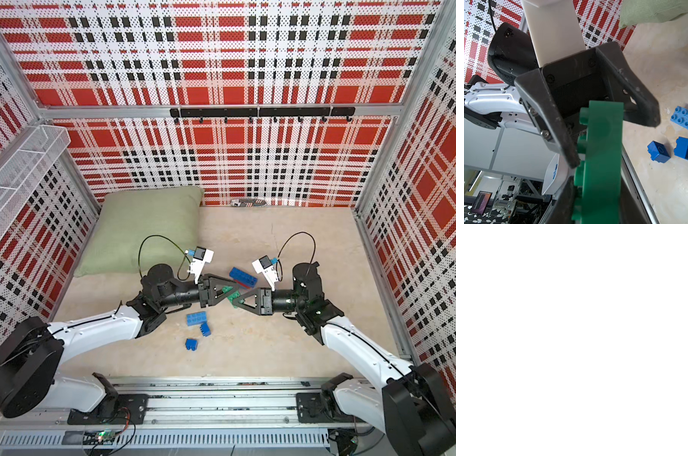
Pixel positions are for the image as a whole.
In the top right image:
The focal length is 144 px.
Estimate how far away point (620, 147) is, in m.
0.08
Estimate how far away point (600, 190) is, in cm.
7.9
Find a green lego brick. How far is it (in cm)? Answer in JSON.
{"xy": [600, 156], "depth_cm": 8.1}
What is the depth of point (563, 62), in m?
0.13
